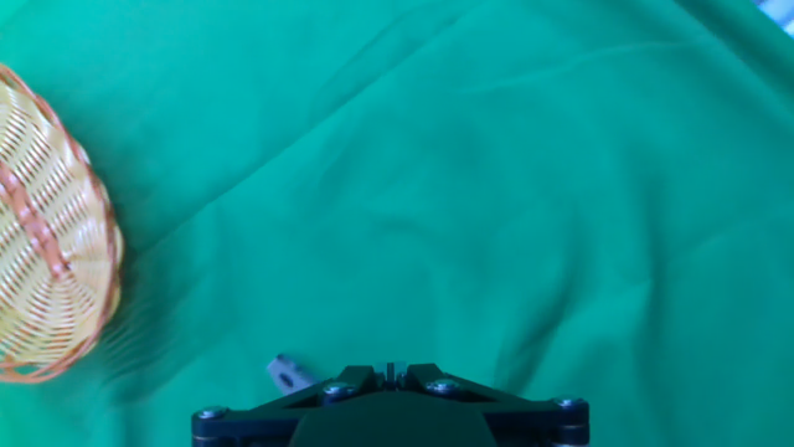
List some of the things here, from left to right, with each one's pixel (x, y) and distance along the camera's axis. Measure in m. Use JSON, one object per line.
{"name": "wicker basket", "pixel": [61, 242], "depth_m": 0.359}
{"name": "gray plastic object", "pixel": [285, 374], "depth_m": 0.339}
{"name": "green cloth", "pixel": [592, 200], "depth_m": 0.320}

